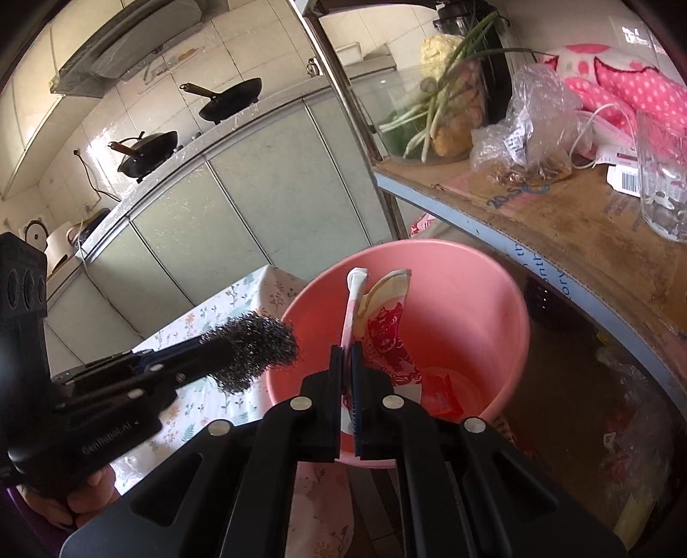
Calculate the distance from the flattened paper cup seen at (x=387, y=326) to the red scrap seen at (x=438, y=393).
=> Estimated: 258 millimeters.
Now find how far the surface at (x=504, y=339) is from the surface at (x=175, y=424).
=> Close to 355 millimeters.
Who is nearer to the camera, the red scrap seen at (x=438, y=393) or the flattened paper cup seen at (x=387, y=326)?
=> It's the flattened paper cup.
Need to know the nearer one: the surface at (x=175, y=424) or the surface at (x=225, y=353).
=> the surface at (x=225, y=353)
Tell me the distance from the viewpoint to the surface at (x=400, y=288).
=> Estimated at 139 millimeters.
